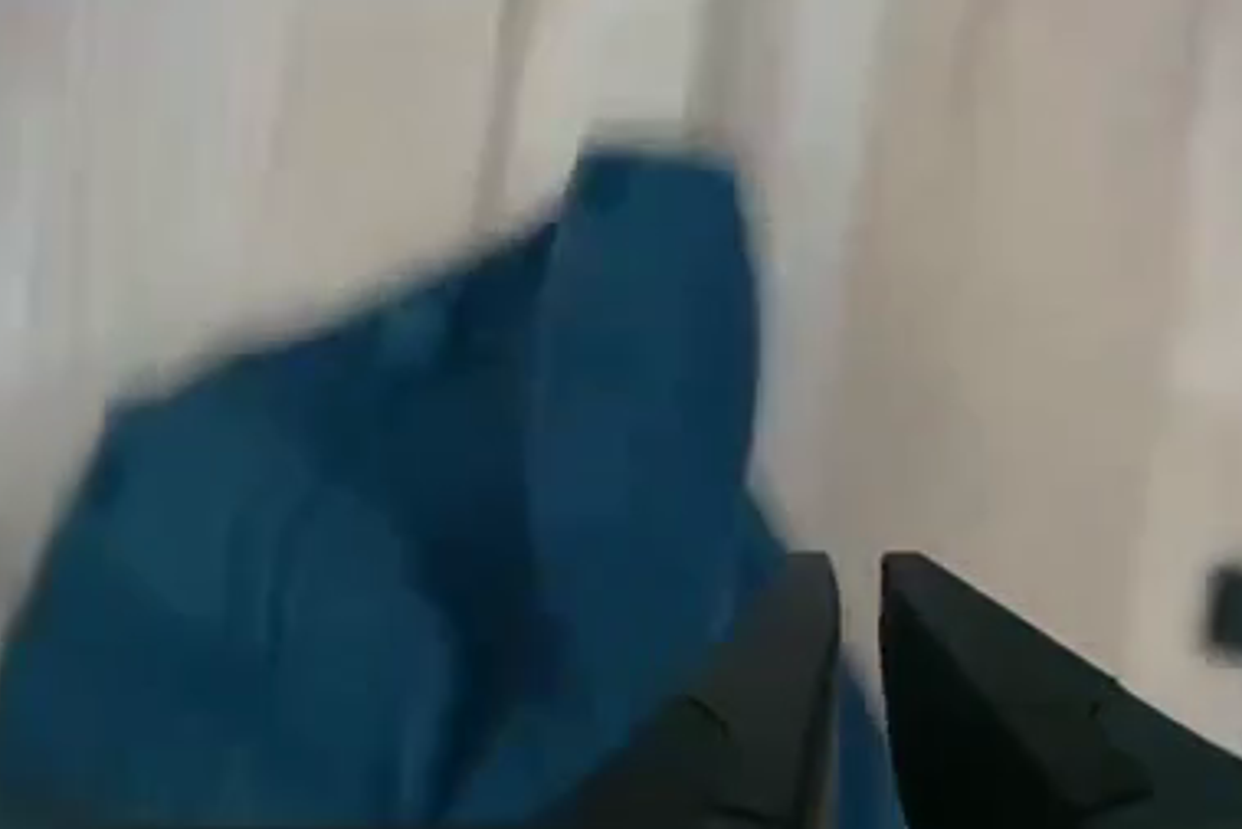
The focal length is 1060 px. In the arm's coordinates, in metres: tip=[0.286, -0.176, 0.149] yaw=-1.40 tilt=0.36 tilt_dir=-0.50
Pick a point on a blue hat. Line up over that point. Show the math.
Blue hat: pixel (424, 607)
Going straight down, the gripper lands at: (656, 449)
Offset right in the image: about -0.052 m
Offset up in the image: about -0.036 m
Image right, in the arm's axes = (cos(yaw), sin(yaw)) = (cos(-1.40), sin(-1.40)) = (0.170, -0.985)
Image up, in the arm's axes = (-sin(yaw), cos(yaw)) = (0.985, 0.170)
Move = offset right * image right + offset up * image up = -0.052 * (0.170, -0.985) + (-0.036) * (0.985, 0.170) = (-0.044, 0.045) m
New position = tip + move = (0.286, -0.176) + (-0.044, 0.045) = (0.242, -0.131) m
Distance to move = sqrt((-0.044)^2 + 0.045^2) = 0.063 m
Lined up before the move (within 0.02 m)? 0.063 >= 0.02, so no
